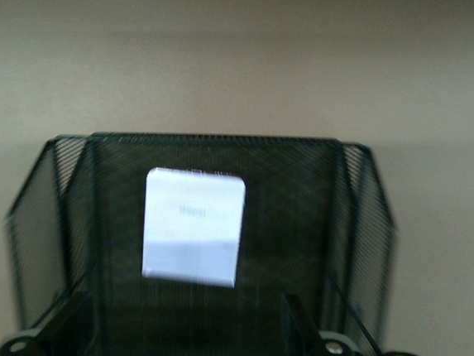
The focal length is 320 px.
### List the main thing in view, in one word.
Basket

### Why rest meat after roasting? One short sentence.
Resting helps the meat keep its juices when it's cut.

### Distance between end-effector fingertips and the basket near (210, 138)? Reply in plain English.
approx 17.9 centimeters

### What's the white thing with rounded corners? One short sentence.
It looks like a white card or paper label.

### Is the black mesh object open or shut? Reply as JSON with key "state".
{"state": "open"}

